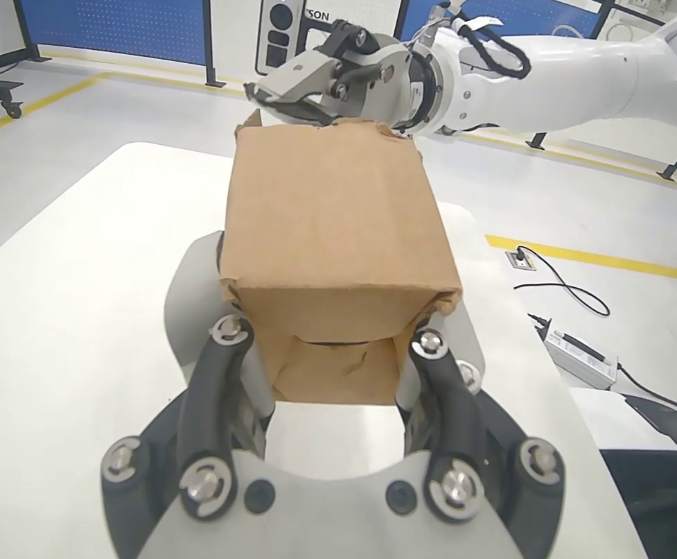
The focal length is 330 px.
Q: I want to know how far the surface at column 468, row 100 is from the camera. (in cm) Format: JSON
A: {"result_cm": 27.9}
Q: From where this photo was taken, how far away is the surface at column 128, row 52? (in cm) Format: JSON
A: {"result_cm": 248.7}
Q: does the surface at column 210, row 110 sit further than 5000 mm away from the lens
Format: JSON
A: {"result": false}
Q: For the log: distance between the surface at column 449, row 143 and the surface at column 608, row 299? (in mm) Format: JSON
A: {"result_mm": 1687}
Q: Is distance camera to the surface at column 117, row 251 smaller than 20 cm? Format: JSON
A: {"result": false}
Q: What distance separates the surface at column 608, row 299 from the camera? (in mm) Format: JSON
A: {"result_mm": 1489}
